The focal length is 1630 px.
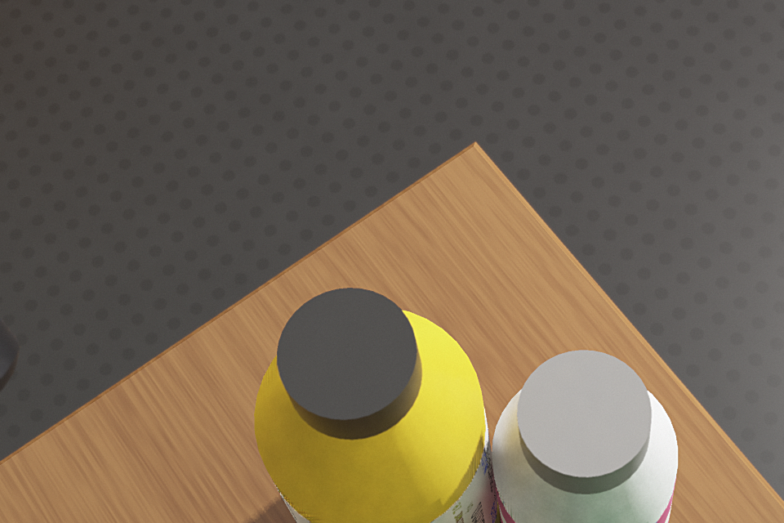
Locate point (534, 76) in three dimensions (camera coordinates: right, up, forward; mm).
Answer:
(117, 152, 1337)

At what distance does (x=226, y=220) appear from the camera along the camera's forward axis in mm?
1311

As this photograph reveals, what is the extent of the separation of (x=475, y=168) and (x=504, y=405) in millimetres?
77

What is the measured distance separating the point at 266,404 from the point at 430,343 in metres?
0.040

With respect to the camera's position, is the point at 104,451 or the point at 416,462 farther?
the point at 104,451

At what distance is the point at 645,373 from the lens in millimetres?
465

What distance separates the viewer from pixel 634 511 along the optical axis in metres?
0.377

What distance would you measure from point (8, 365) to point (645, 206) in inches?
41.19

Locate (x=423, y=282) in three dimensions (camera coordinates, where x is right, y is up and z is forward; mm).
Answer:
(9, -6, 484)

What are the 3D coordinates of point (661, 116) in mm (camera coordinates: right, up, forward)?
(216, 116, 1309)

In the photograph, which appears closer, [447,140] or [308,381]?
[308,381]

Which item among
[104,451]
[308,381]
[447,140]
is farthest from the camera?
[447,140]

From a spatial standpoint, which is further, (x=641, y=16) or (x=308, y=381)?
(x=641, y=16)

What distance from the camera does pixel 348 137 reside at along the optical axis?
1.332 meters

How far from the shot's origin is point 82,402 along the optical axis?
125.7 centimetres

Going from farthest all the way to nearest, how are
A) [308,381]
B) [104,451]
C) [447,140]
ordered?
[447,140] → [104,451] → [308,381]

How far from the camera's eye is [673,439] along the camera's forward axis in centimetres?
38.7

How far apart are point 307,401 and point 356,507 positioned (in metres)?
0.036

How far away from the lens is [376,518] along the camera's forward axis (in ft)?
1.200

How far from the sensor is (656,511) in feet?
1.251

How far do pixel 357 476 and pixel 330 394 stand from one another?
27 millimetres

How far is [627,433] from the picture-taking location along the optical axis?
0.361m

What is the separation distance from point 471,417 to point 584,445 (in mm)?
27
